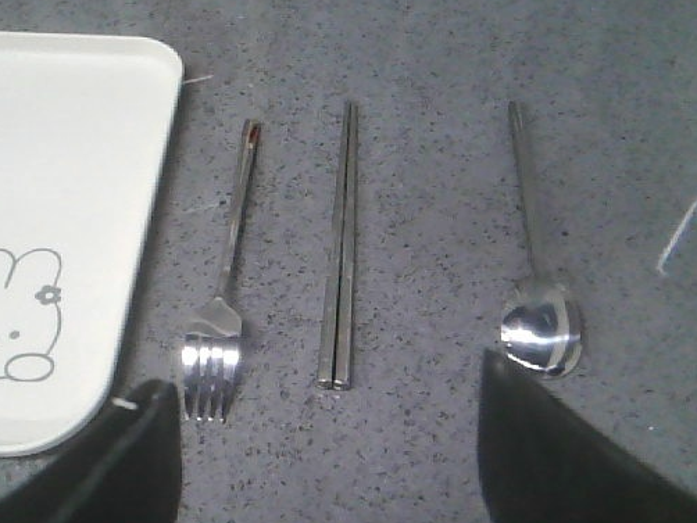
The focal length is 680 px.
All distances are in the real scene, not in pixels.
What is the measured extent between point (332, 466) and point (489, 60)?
285 millimetres

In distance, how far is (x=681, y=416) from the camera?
0.299 m

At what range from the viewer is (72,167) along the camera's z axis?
367 millimetres

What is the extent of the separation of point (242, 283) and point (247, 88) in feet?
0.481

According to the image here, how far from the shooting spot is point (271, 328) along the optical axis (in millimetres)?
315

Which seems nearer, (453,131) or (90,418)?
(90,418)

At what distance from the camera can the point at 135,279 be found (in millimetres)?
317

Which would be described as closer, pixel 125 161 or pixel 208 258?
pixel 208 258

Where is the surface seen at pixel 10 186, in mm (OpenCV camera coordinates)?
(-179, -40, 356)

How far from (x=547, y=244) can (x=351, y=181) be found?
10.7 cm

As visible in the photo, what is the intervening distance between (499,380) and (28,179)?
0.323m

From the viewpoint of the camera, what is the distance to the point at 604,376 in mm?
309

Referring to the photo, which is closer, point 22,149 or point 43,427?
point 43,427

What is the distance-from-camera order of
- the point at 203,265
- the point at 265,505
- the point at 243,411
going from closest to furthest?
the point at 265,505 → the point at 243,411 → the point at 203,265

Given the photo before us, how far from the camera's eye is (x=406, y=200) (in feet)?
1.200

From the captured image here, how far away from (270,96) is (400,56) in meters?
0.092

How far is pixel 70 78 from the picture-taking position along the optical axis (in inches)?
16.11

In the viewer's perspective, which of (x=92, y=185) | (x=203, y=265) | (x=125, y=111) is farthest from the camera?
(x=125, y=111)

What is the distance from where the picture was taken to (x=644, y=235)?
0.359 m

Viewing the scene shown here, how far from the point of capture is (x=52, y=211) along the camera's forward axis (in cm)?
34.7

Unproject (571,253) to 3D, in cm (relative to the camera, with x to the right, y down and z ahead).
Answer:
(11.2, -0.4, 34.9)

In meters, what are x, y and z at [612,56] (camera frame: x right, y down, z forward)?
(0.171, -0.133, 0.449)

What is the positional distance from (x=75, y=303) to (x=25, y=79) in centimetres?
17.3
